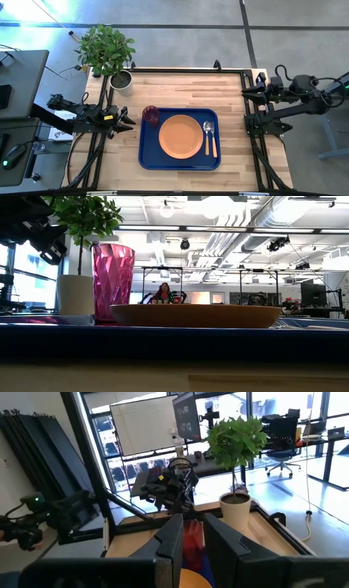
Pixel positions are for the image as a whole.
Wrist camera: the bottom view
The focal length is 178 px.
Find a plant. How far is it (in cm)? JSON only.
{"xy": [235, 443], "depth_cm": 58.3}
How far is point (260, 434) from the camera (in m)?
0.579
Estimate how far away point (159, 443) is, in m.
3.322
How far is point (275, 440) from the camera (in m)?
2.367
